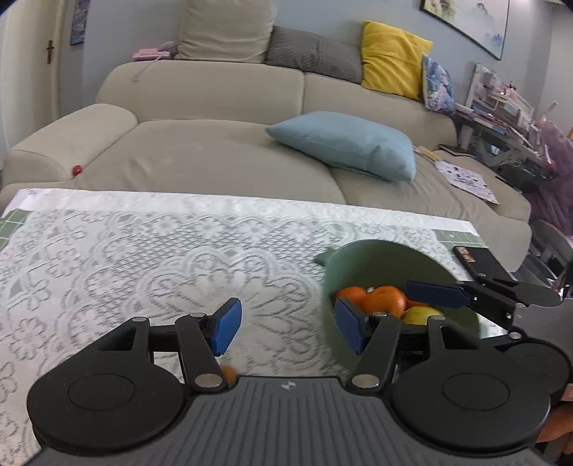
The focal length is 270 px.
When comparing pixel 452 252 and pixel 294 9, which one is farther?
pixel 294 9

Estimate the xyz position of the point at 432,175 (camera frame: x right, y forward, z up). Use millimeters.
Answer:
(536, 873, 241)

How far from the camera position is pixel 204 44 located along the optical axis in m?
0.942

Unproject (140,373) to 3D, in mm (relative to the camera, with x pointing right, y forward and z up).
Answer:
(-39, 56, -35)

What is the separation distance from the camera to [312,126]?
0.734 m

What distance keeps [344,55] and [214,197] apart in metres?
1.095

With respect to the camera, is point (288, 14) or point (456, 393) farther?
point (288, 14)

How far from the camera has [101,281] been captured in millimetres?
291

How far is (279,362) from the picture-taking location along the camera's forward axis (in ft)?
0.863

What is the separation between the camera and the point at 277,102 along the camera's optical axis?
3.559 feet

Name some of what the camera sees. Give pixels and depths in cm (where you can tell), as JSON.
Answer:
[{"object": "small orange fruit", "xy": [229, 372]}, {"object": "white lace cloth", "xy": [143, 258]}, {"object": "yellow fruit", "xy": [421, 315], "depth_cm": 26.9}, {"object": "green bowl", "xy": [380, 251], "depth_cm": 33.6}, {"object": "black phone", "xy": [469, 256], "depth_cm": 48.3}, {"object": "blue cushion", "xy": [343, 143], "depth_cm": 70.5}]

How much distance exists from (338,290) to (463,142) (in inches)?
63.52

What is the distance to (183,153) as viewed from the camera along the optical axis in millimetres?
646

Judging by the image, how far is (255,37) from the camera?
980 mm

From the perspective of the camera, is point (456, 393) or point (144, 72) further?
point (144, 72)

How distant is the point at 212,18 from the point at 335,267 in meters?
1.248

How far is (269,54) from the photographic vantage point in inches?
41.05

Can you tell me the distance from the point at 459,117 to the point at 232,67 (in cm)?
135.0
